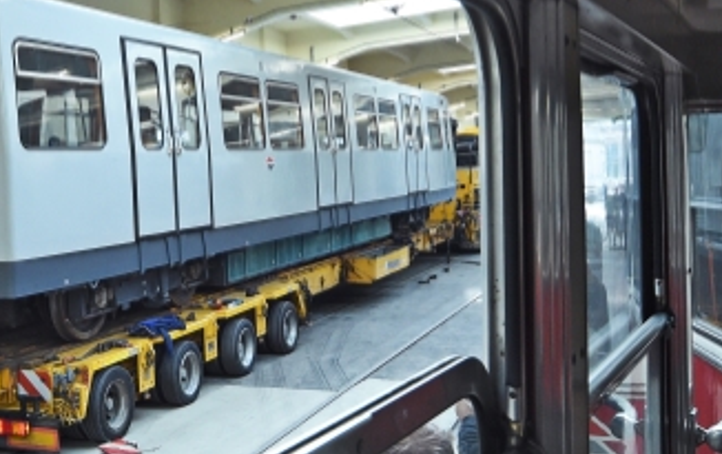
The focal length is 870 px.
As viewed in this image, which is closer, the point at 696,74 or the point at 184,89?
the point at 696,74

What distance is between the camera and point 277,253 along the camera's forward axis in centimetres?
930

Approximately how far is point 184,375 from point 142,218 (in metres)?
1.37

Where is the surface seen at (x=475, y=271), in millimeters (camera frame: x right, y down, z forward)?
(1973, 760, 15894)

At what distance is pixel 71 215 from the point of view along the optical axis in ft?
19.7

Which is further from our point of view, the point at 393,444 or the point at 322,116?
the point at 322,116

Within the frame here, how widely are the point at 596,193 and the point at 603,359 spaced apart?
1.58 feet

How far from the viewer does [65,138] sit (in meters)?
5.99

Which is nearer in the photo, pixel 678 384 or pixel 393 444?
pixel 393 444

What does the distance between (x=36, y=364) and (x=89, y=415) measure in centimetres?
56

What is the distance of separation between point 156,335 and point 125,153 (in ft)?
4.73

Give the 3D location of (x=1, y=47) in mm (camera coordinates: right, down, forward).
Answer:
(-2321, -1155, 5355)

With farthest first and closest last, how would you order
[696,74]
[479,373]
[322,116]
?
1. [322,116]
2. [696,74]
3. [479,373]

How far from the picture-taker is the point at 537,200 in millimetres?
1504

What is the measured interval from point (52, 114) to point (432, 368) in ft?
17.1

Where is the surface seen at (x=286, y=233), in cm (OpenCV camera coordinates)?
(-78, 6, 892)

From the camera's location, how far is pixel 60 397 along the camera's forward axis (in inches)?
224

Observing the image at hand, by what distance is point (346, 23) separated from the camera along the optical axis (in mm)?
13256

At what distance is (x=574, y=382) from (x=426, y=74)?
67.9 feet

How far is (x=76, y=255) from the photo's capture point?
20.2ft

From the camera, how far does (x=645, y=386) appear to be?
2502 millimetres

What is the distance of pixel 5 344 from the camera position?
254 inches

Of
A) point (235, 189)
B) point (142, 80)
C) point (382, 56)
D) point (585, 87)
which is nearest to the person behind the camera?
point (585, 87)
